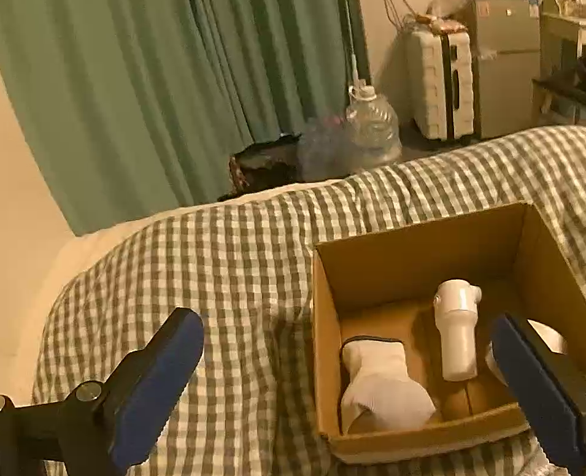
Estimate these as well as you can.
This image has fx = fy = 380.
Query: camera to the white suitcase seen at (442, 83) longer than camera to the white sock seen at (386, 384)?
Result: yes
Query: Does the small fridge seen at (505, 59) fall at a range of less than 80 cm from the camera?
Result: no
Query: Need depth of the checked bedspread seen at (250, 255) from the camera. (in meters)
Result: Maybe 0.444 m.
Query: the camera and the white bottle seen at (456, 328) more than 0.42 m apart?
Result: no
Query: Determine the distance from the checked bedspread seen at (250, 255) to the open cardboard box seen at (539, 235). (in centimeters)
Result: About 31.3 cm apart.
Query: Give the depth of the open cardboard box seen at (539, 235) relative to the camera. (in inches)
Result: I'd estimate 11.8 in.
